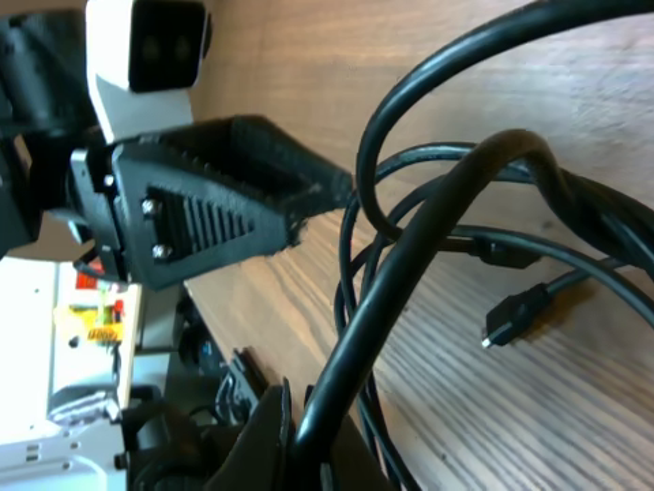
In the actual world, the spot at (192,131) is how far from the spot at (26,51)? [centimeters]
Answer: Just about 9.1 centimeters.
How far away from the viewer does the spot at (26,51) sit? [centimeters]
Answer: I'd say 20.6 centimeters.
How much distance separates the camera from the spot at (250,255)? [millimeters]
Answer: I'd say 175 millimeters.
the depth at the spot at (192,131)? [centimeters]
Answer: That's 21.2 centimeters.
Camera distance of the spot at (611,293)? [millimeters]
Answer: Approximately 209 millimeters.
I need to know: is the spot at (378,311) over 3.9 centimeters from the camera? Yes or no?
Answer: yes
